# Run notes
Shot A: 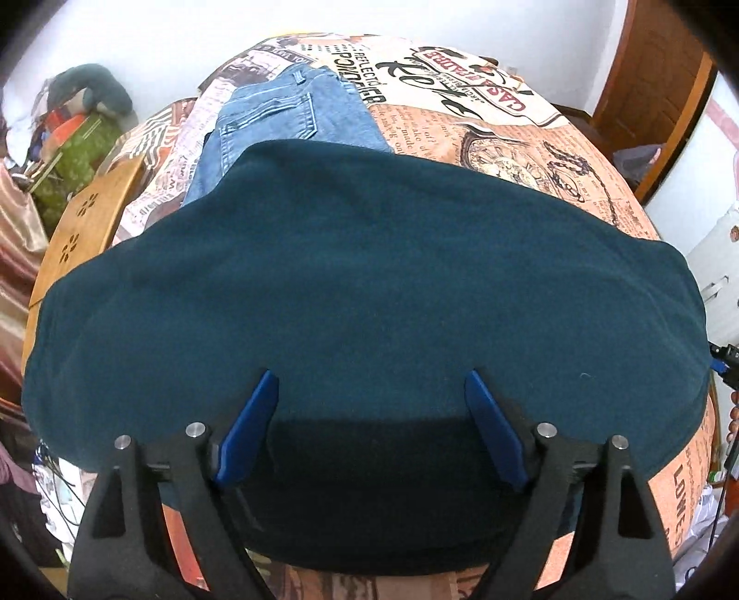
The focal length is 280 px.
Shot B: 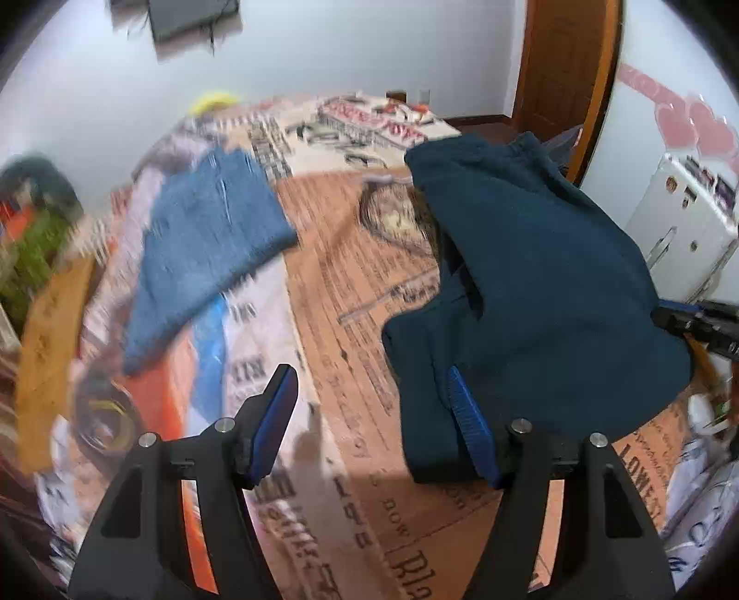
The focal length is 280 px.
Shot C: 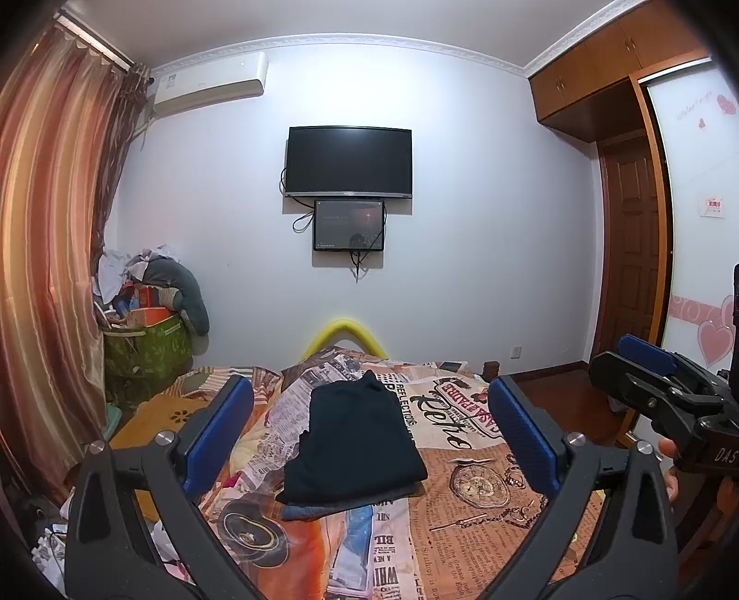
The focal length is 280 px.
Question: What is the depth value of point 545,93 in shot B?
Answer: 133.9 cm, roughly.

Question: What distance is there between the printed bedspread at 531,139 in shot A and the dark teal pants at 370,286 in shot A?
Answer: Around 34.7 cm, point to point.

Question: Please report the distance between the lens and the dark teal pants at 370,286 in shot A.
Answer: Somewhere near 13.1 cm.

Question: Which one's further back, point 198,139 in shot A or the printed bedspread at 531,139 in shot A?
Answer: That would be point 198,139 in shot A.

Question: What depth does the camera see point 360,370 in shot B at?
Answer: Somewhere near 17.2 cm.

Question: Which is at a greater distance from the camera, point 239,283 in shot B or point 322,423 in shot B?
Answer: The more distant is point 239,283 in shot B.

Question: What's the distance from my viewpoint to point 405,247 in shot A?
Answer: The depth is 14.2 cm.

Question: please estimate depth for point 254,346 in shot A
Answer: Looks like 12.5 cm.

